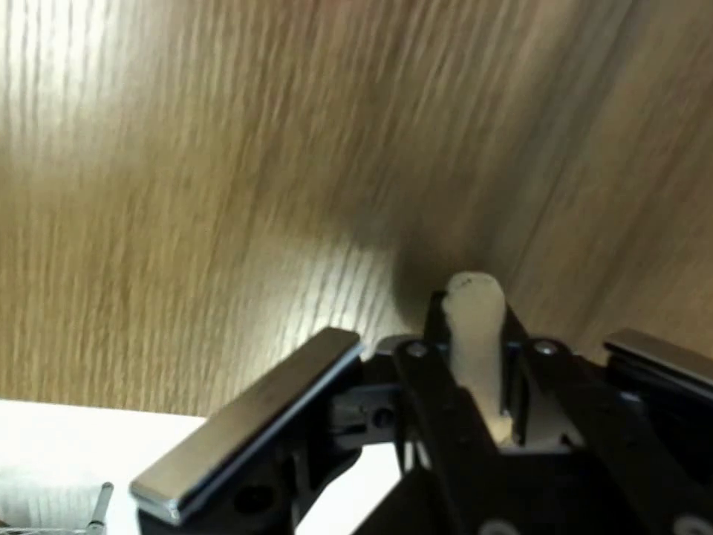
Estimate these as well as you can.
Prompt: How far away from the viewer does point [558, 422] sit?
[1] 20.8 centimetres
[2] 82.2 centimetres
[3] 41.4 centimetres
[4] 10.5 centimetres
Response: [4] 10.5 centimetres

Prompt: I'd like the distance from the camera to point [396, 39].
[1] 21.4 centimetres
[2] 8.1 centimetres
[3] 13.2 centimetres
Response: [3] 13.2 centimetres

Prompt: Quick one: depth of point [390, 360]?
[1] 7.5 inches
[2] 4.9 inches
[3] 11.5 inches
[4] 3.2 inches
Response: [2] 4.9 inches

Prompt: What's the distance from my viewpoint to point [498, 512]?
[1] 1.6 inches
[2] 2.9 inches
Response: [2] 2.9 inches

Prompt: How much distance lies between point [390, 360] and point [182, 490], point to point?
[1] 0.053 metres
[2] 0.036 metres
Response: [1] 0.053 metres

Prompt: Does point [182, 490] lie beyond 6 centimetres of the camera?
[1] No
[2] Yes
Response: [2] Yes

